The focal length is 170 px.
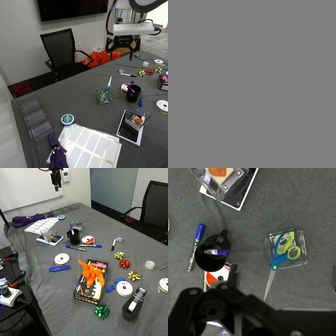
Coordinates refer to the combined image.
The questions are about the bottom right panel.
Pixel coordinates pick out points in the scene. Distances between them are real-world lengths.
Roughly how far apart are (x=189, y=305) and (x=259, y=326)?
4.2 centimetres

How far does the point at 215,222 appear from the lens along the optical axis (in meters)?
0.511

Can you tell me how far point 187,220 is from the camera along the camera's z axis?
512 mm

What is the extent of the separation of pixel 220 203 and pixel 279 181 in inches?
6.94

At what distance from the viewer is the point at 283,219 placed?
19.66 inches

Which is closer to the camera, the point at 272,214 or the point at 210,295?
the point at 210,295

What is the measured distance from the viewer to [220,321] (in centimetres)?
11.5

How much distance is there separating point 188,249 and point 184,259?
0.039 m

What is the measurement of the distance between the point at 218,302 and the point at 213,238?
0.369m

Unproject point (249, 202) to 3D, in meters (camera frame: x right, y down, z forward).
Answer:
(-0.006, -0.140, 0.488)

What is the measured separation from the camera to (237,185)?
0.451 m

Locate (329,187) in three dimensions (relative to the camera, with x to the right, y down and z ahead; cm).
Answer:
(21.2, -17.8, 46.5)

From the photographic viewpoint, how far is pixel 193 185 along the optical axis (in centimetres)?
47.8

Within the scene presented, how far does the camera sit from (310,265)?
545mm

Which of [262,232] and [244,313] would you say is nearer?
[244,313]

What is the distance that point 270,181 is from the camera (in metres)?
0.467

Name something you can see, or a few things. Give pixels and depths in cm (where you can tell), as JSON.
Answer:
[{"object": "flat black-and-white package", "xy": [234, 201], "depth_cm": 47.1}, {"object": "blue-capped marker", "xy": [194, 247]}, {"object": "scissors", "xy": [275, 265], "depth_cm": 45.7}, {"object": "clear box", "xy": [233, 179]}, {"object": "purple marker", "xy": [217, 252], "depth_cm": 42.2}, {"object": "black mug", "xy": [209, 262], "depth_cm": 47.0}]

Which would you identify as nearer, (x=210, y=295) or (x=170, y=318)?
(x=170, y=318)
